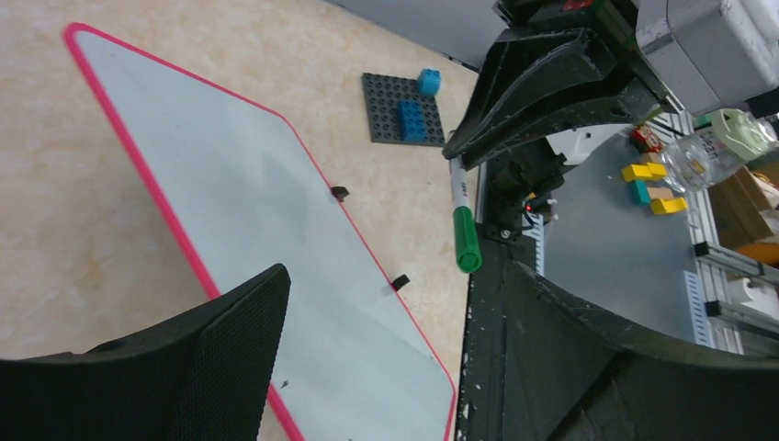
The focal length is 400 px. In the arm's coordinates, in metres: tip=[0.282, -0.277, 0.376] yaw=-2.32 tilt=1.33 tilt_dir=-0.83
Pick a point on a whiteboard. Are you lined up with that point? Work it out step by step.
Whiteboard: pixel (255, 215)
Where the gripper would land if it went straight down: (322, 339)
Error right in the picture ≈ -0.061 m
Error up in the picture ≈ 0.093 m
Picture right, in the arm's axes = (cos(yaw), sin(yaw)) = (cos(-2.32), sin(-2.32)) = (-0.681, -0.732)
Picture up, in the arm's axes = (-sin(yaw), cos(yaw)) = (0.732, -0.681)
Move = error right × picture right + error up × picture up = -0.061 × (-0.681, -0.732) + 0.093 × (0.732, -0.681) = (0.110, -0.019) m
Target = tip + move = (0.282, -0.277) + (0.110, -0.019) = (0.392, -0.296) m
Length of the move = √(0.110² + (-0.019)²) = 0.112 m
Lined up (within 0.02 m)? 0.112 ≥ 0.02, so no
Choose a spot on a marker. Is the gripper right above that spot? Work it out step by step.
Marker: pixel (471, 253)
Where the gripper would land if it went straight down: (322, 339)
Error right in the picture ≈ 0.044 m
Error up in the picture ≈ 0.020 m
Picture right, in the arm's axes = (cos(yaw), sin(yaw)) = (cos(-2.32), sin(-2.32)) = (-0.681, -0.732)
Picture up, in the arm's axes = (-sin(yaw), cos(yaw)) = (0.732, -0.681)
Move = error right × picture right + error up × picture up = 0.044 × (-0.681, -0.732) + 0.020 × (0.732, -0.681) = (-0.015, -0.046) m
Target = tip + move = (0.282, -0.277) + (-0.015, -0.046) = (0.267, -0.323) m
Length of the move = √((-0.015)² + (-0.046)²) = 0.048 m
Lined up (within 0.02 m)? 0.048 ≥ 0.02, so no
